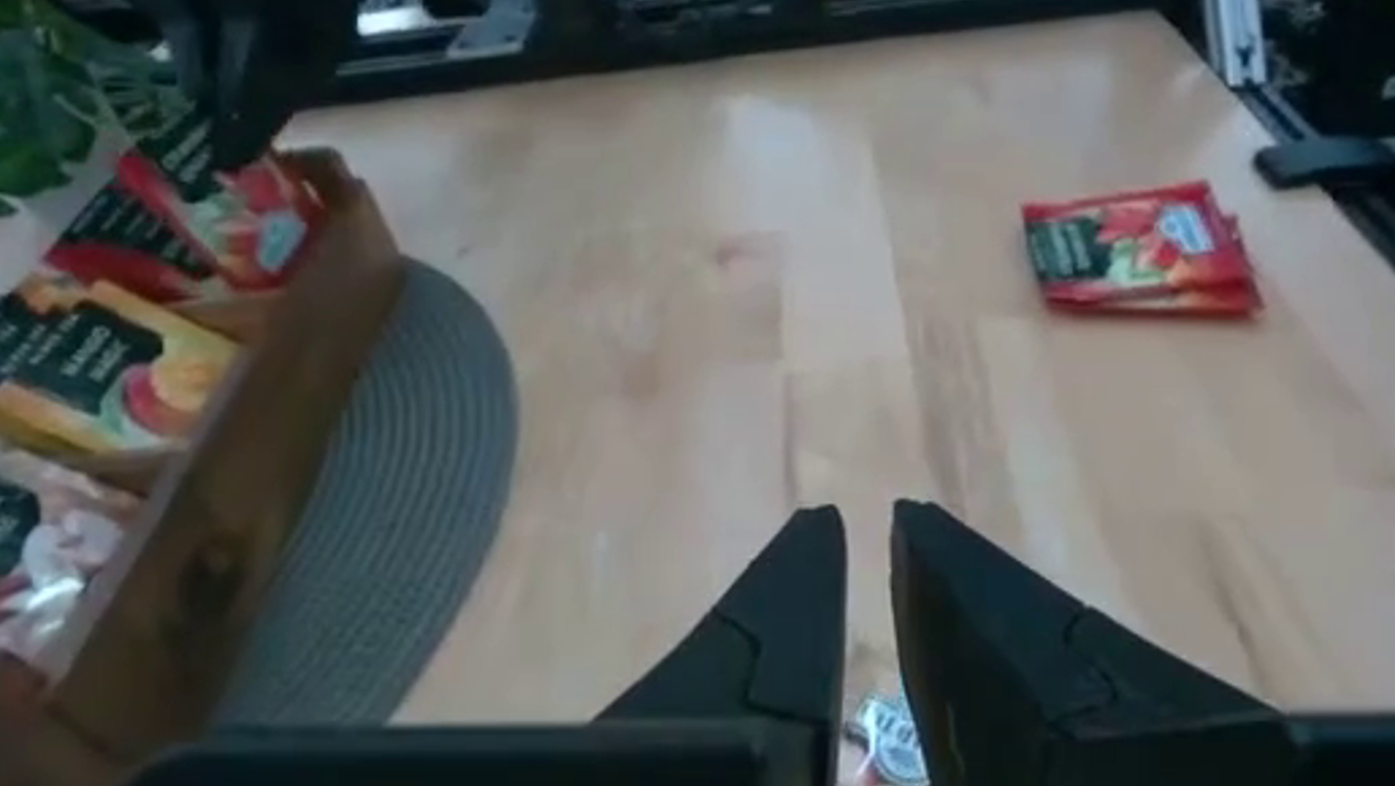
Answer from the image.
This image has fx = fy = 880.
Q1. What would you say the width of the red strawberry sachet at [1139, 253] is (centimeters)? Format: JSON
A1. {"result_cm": 7.5}

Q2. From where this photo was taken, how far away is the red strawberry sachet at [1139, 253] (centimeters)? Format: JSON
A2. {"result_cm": 33.5}

